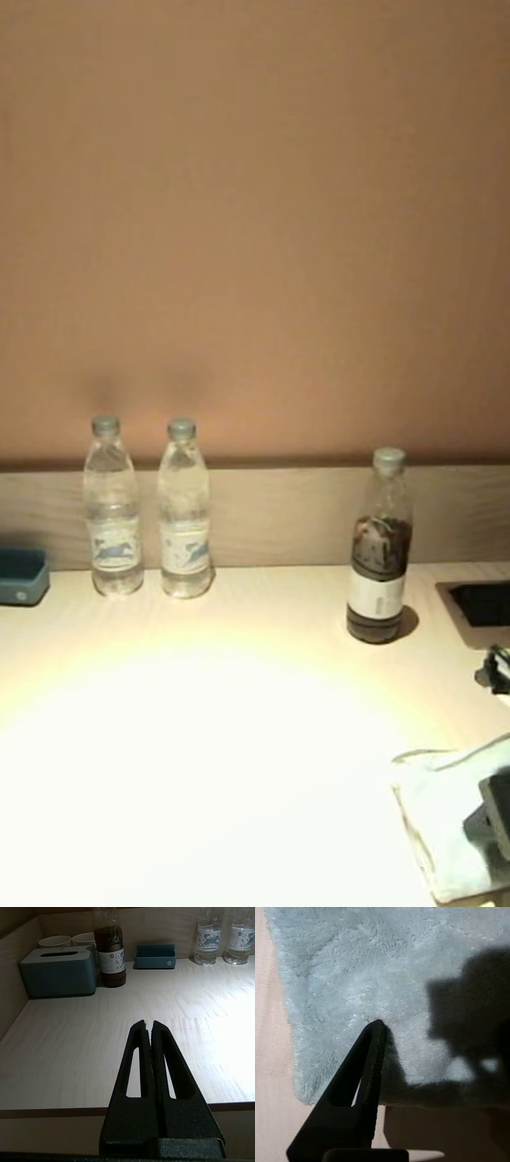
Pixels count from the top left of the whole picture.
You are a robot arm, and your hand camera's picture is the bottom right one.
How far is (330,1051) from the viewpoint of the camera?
116 mm

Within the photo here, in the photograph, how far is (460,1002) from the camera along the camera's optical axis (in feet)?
0.31

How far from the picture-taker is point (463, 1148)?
16.1 cm

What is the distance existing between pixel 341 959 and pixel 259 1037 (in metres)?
0.10

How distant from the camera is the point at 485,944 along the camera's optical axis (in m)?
0.09

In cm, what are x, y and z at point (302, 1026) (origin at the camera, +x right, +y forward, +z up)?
(-3.4, 11.9, 0.3)

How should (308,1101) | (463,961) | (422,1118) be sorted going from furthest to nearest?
(422,1118), (308,1101), (463,961)

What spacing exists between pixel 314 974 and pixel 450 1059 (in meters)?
0.06

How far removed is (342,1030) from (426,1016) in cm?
3.7

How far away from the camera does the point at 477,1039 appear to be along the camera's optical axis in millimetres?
99

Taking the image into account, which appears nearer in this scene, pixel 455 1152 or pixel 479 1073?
pixel 479 1073

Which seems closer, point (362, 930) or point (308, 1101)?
point (362, 930)

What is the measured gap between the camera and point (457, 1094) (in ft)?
0.35

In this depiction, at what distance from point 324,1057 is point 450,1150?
0.354 ft

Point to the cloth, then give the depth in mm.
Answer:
(393, 976), 102 mm

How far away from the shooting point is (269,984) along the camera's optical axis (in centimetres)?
17.2

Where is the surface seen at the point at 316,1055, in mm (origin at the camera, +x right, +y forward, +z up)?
(-28, 118, -9)

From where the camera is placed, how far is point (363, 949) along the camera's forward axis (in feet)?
0.34
